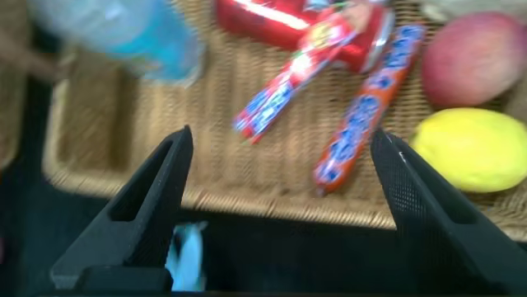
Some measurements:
Prompt: Give me the width of the sausage at pixel 366,120, please. Answer in centimeters.
Response: 2.7

Prompt: How far from the camera would you say the sausage at pixel 366,120 is (centimeters)?
Response: 22.9

Prompt: I'd like the real length of the sausage at pixel 366,120, please. Answer in centimeters.
Response: 16.6

